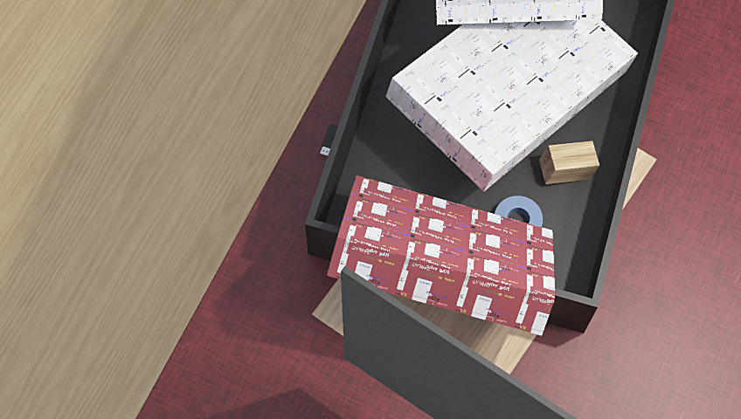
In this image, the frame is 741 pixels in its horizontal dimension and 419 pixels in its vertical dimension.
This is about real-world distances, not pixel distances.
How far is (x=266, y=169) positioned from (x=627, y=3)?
98.0cm

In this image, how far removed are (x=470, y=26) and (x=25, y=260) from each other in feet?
4.00

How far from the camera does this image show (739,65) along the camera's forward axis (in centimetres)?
204.7

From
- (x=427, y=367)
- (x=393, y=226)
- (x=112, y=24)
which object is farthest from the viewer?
(x=112, y=24)

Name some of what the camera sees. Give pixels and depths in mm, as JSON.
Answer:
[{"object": "block", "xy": [569, 162], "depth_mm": 1924}, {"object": "USB stick", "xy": [328, 140], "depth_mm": 1989}]

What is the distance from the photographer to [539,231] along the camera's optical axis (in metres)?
1.89

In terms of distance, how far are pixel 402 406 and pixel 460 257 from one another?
0.789ft

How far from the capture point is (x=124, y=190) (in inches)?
110.12

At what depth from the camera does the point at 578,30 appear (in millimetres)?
1957

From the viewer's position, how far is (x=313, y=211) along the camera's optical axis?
71.94 inches

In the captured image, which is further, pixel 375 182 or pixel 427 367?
pixel 375 182

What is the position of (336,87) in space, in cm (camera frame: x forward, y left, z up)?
(202.9, 5.0, 18.1)

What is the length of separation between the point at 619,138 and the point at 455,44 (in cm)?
29.1

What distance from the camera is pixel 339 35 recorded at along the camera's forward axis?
293.3 cm

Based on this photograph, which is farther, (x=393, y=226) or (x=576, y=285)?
(x=576, y=285)

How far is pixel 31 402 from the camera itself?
2.63 metres

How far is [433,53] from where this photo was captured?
189.4cm

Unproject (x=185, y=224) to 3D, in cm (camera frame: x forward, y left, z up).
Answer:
(277.1, 37.4, -3.1)
